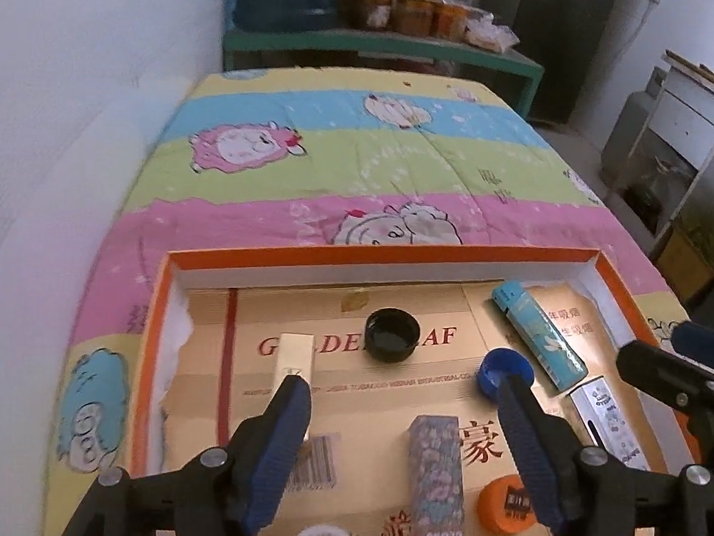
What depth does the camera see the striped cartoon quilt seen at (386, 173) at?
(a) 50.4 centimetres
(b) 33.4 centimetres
(b) 33.4 centimetres
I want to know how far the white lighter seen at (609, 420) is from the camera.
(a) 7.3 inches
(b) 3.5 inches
(a) 7.3 inches
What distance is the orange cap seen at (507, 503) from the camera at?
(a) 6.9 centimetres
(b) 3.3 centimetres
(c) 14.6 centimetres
(c) 14.6 centimetres
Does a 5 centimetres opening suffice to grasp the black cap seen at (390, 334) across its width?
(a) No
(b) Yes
(b) Yes
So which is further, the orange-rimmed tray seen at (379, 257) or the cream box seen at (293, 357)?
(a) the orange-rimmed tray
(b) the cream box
(a) the orange-rimmed tray
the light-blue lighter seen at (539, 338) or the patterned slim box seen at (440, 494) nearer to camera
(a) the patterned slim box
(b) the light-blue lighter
(a) the patterned slim box
